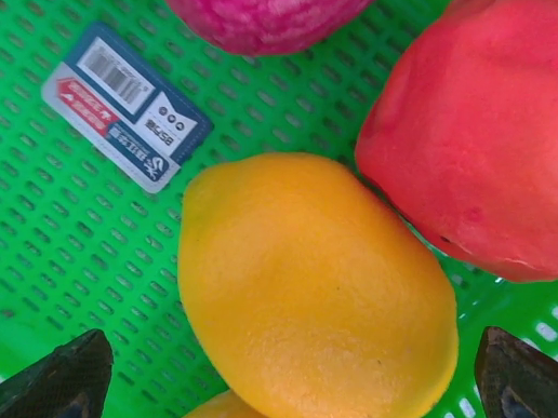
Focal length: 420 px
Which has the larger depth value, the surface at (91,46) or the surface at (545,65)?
surface at (91,46)

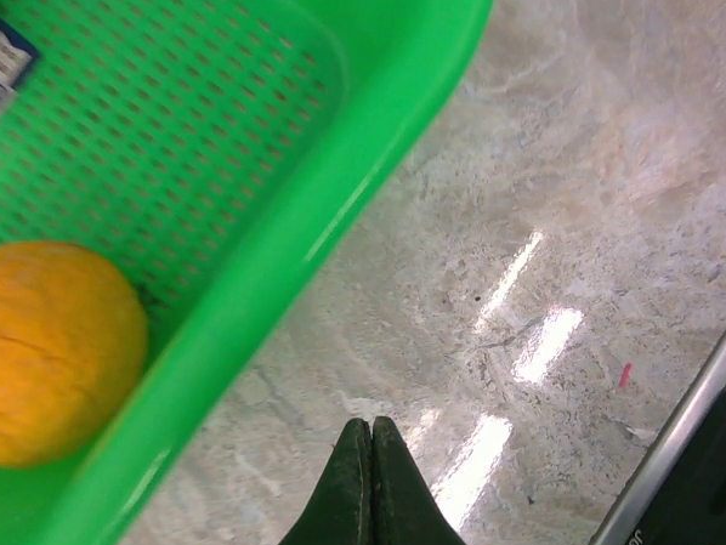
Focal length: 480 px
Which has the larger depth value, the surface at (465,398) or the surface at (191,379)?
surface at (465,398)

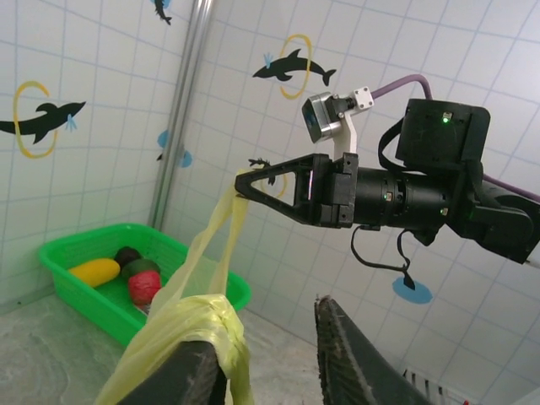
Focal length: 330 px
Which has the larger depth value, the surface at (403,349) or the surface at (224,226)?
surface at (224,226)

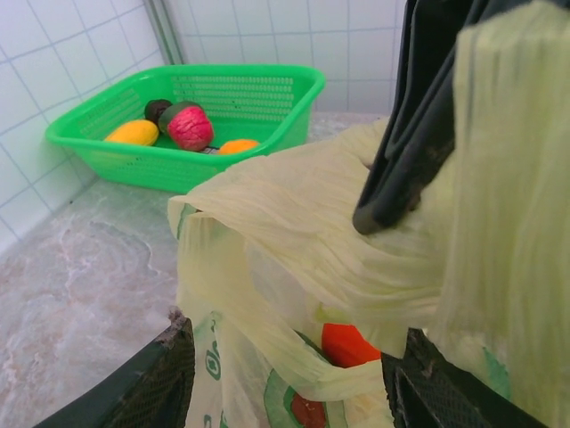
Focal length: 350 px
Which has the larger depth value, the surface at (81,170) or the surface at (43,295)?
surface at (81,170)

